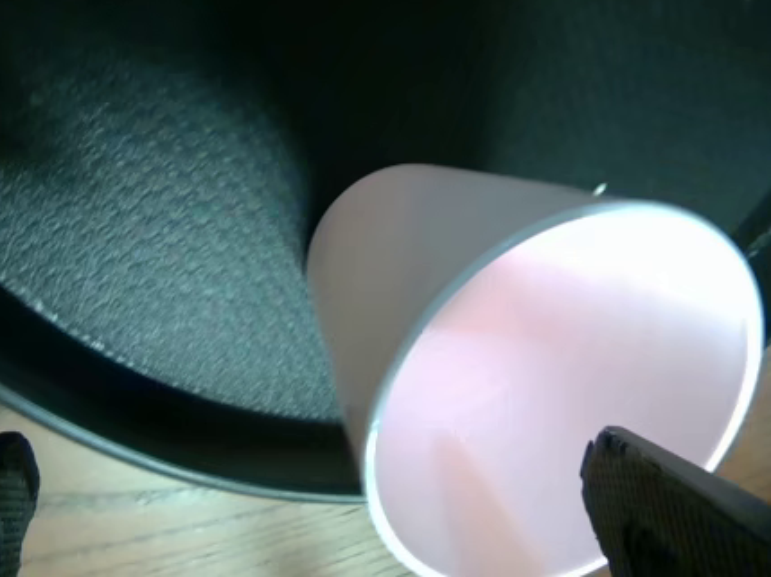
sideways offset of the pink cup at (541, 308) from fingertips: 5.9 cm right
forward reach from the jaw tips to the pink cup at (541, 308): 5.6 cm
